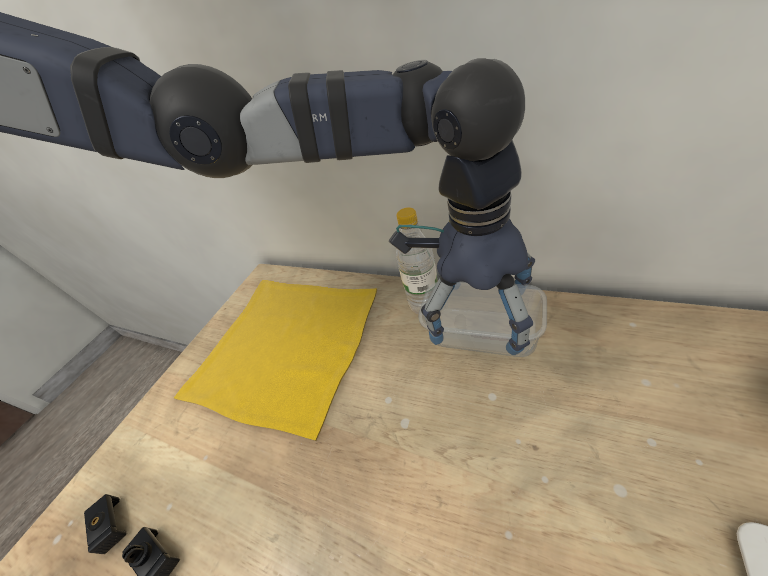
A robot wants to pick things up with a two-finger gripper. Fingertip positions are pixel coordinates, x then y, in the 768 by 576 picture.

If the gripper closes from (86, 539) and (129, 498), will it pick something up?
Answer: Yes

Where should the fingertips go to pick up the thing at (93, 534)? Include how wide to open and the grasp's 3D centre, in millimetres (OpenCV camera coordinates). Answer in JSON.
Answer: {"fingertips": [[83, 548], [135, 507]], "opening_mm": 75, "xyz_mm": [-404, 353, 459]}

